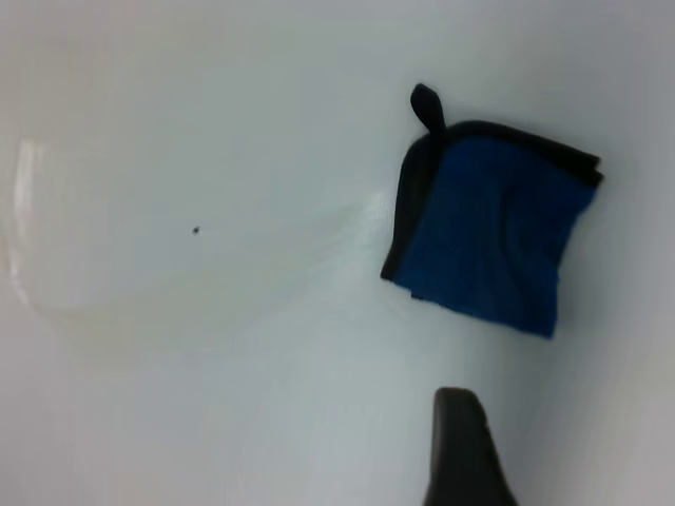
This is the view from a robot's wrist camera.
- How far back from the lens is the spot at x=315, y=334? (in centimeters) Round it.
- It's 40 cm away.
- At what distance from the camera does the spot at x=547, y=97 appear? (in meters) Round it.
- Somewhere near 0.35 m.
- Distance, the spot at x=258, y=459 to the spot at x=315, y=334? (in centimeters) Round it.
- They're about 10 cm apart.
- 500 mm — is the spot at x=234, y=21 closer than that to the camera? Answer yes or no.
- yes
